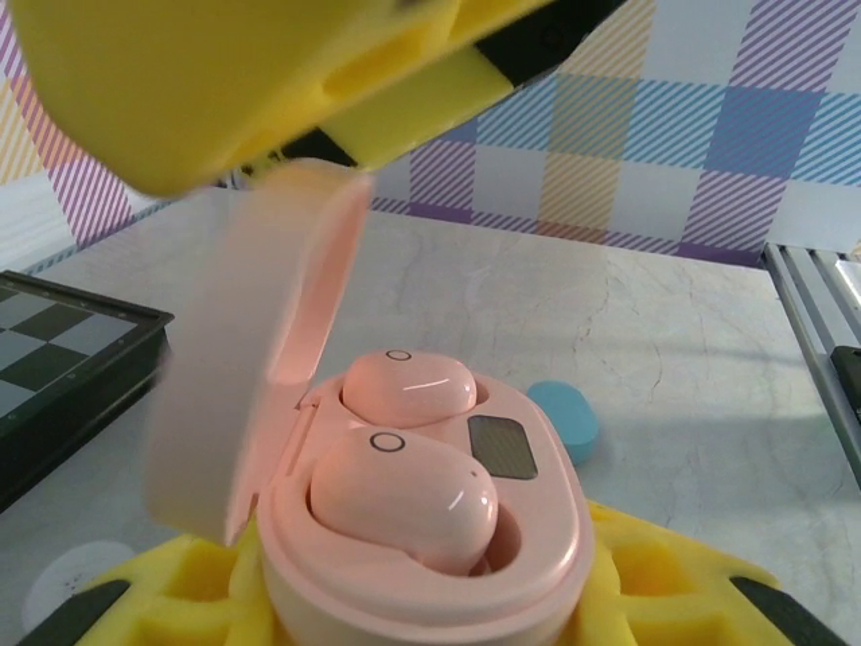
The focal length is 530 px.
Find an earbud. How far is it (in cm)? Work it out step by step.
Position in the image: (390, 487)
Opposite edges: (320, 460), (494, 527)
Apparent size = sqrt((494 - 320)**2 + (527 - 460)**2) = 186 px
True size ~ 2.0 cm
Depth = focal length * true size / apparent size = 530 * 2.0 / 186 = 5.7 cm
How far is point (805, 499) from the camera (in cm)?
31.2
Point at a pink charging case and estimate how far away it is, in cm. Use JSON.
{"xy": [347, 599], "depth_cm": 4.8}
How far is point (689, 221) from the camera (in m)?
0.62
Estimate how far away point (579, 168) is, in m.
0.64
